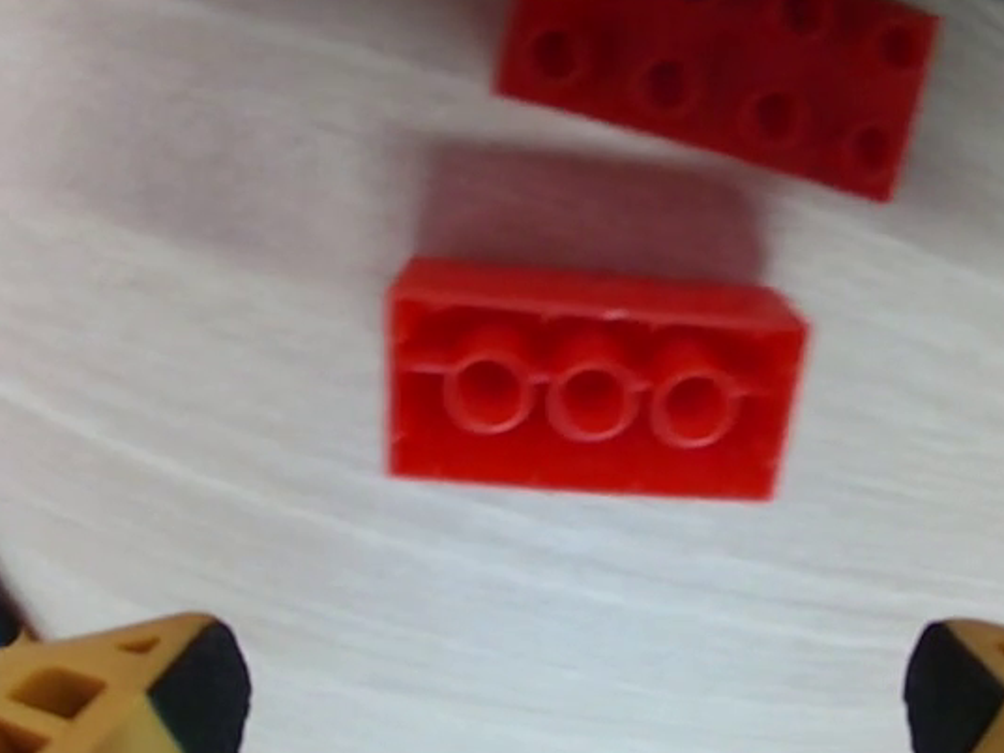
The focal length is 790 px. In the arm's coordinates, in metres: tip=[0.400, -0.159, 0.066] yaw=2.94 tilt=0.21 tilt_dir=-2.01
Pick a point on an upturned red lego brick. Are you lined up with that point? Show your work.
Upturned red lego brick: pixel (592, 386)
Spot straight below the gripper: (562, 459)
Offset right in the image ≈ 0.004 m
Offset up in the image ≈ 0.022 m
Image right, in the arm's axes = (cos(yaw), sin(yaw)) = (cos(2.94), sin(2.94)) = (-0.980, 0.200)
Image up, in the arm's axes = (-sin(yaw), cos(yaw)) = (-0.200, -0.980)
Move = offset right * image right + offset up * image up = 0.004 * (-0.980, 0.200) + 0.022 * (-0.200, -0.980) = (-0.008, -0.021) m
New position = tip + move = (0.400, -0.159) + (-0.008, -0.021) = (0.392, -0.180) m
Distance to move = sqrt((-0.008)^2 + (-0.021)^2) = 0.022 m
Lined up (within 0.02 m)? 0.022 >= 0.02, so no
